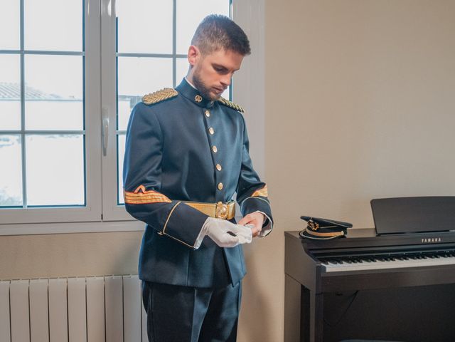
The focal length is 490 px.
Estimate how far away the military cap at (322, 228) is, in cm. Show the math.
Opposite edges: (300, 218), (352, 225)
Real size ≈ 23.2 cm
Size in the image = sqrt((352 - 300)^2 + (225 - 218)^2) = 52 px
Distance = focal length * real size / size in the image = 490 * 23.2 / 52 = 218.6 cm
